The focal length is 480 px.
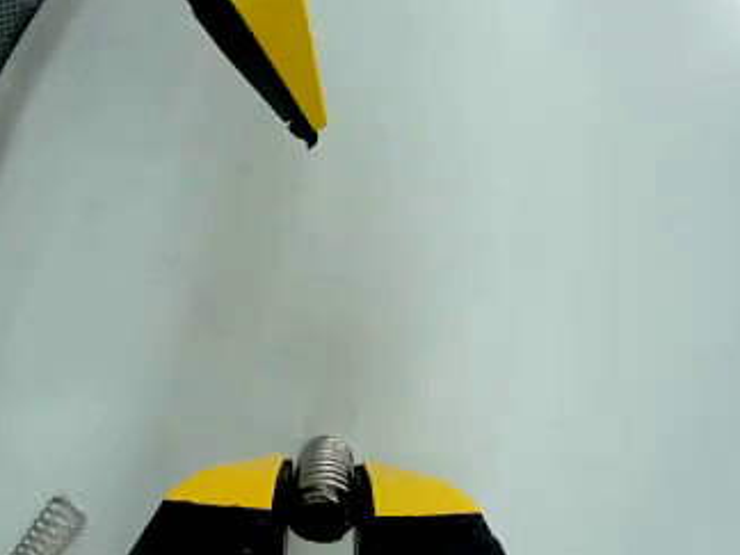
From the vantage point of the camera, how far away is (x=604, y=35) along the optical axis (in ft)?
0.603

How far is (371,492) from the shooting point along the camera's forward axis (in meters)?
0.096

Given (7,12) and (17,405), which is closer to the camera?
(17,405)

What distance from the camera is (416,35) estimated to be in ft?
0.587

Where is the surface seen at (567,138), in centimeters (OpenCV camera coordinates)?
(7.9, -5.2, 17.4)

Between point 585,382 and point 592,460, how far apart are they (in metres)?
0.029

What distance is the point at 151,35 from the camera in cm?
17.5

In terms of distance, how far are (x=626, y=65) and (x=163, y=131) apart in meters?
0.202

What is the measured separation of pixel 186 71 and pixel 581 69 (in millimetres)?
166

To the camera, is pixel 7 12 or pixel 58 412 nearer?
pixel 58 412

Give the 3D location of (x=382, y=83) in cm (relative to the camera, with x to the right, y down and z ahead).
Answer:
(0.6, -7.4, 17.4)

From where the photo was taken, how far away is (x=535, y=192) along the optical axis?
0.557 feet

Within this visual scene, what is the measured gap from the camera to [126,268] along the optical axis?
0.522ft

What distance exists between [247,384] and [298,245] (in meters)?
0.050

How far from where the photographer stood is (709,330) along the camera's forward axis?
0.537ft

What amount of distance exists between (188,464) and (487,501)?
0.103m

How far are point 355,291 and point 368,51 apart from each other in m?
0.095

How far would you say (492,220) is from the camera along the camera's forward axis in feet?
0.549

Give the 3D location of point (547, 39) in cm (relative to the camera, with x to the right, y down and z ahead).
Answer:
(7.9, -10.0, 18.1)

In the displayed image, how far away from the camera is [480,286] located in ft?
0.536
